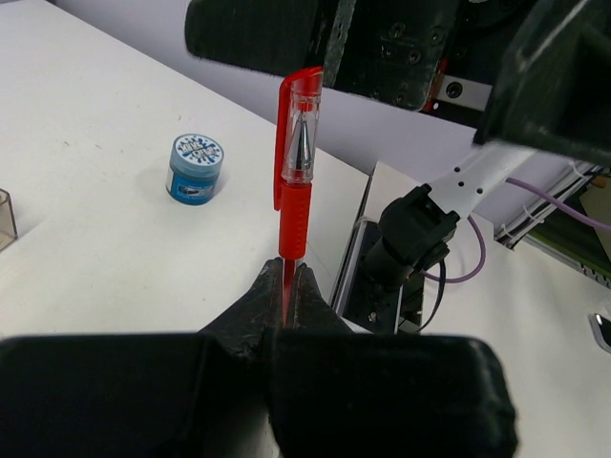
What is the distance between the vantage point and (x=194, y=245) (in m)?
0.461

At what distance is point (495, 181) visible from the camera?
0.425 meters

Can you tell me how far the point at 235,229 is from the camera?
0.503 m

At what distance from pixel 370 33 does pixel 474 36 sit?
3.9 cm

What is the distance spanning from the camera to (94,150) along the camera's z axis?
49.8cm

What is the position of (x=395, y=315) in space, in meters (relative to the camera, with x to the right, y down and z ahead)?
(0.120, 0.110, 0.499)

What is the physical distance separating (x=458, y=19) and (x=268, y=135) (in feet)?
1.834

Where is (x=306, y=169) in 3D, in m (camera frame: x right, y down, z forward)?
(0.000, -0.021, 0.125)

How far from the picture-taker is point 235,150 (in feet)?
2.007

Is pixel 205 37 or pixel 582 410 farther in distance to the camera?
pixel 582 410

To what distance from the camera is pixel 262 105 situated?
28.84 inches

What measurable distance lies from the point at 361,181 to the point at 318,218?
0.157m

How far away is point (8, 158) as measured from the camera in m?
0.438

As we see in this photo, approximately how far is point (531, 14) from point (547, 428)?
58.5cm

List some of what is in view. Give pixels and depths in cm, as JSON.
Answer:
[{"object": "red pen", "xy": [294, 181], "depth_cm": 12.6}]

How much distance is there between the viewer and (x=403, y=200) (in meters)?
0.447

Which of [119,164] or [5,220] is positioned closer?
[5,220]

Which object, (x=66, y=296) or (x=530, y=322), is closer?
(x=66, y=296)
